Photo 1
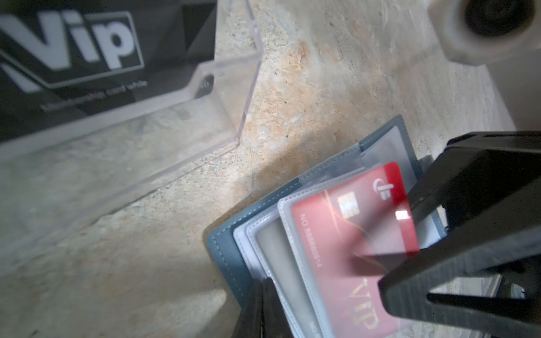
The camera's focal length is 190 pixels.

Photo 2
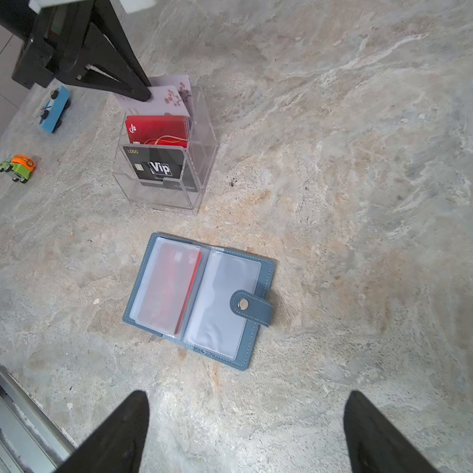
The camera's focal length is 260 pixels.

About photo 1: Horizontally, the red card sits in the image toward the right.
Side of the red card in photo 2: left.
